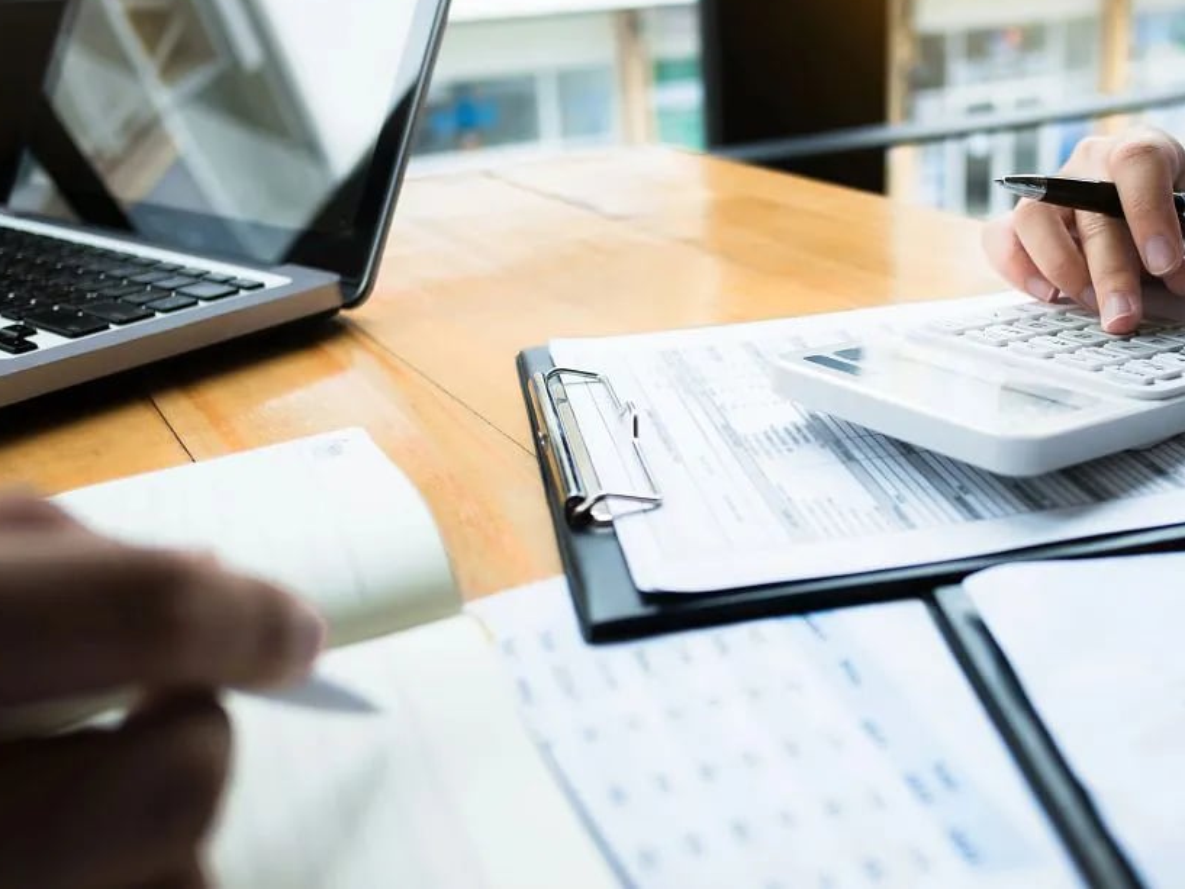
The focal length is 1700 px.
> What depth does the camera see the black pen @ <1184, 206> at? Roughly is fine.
Roughly 73 centimeters.
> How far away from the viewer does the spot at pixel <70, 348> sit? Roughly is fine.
About 69 centimeters.
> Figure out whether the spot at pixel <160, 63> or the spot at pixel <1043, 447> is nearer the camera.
The spot at pixel <1043, 447>, by the look of it.
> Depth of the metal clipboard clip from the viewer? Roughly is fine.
60 centimeters or so.
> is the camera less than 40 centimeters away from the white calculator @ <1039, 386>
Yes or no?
no
